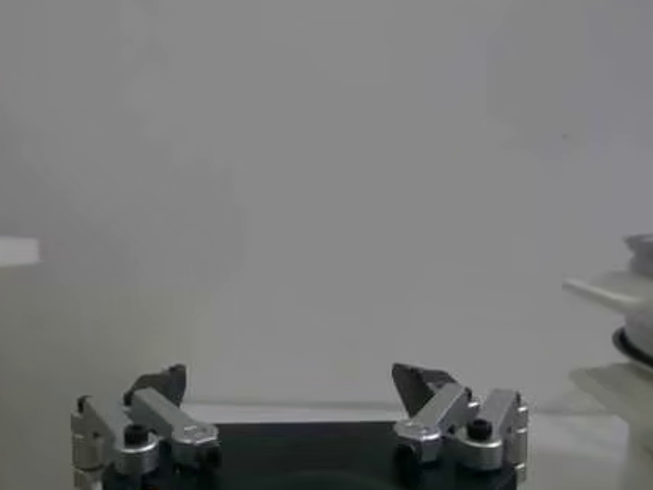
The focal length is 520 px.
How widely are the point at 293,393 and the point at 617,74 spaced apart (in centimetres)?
51.8

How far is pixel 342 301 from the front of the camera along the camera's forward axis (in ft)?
2.03

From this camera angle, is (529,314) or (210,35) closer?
(210,35)

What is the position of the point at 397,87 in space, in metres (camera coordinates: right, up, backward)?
(0.078, 0.178, -0.600)

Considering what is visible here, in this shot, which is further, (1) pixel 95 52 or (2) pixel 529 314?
(2) pixel 529 314

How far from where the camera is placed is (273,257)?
607mm

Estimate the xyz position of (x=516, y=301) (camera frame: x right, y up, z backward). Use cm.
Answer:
(22.1, -6.7, -63.4)

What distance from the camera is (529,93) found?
61.3 centimetres

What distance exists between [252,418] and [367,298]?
0.626 feet

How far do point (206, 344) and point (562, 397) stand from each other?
42.9cm

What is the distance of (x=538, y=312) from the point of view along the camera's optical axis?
2.091 feet

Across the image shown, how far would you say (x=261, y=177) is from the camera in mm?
599

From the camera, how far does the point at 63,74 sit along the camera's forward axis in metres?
0.57

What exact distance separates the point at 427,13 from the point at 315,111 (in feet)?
0.54

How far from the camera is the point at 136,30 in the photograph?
57.3 cm

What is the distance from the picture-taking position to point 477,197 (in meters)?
0.62

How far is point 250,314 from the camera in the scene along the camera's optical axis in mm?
610

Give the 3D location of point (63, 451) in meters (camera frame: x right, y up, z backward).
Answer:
(-0.325, -0.255, -0.600)

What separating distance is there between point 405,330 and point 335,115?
0.862 feet

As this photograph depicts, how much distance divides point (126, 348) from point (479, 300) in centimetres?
42.4
